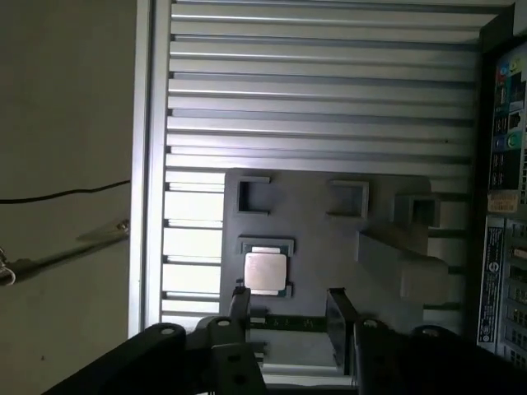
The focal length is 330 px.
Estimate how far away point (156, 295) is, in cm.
35.5
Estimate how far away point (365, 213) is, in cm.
30.3
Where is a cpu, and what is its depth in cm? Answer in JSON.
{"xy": [265, 272], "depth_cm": 33.0}
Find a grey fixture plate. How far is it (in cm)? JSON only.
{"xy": [329, 248], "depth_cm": 34.4}
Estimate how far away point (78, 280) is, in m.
1.20
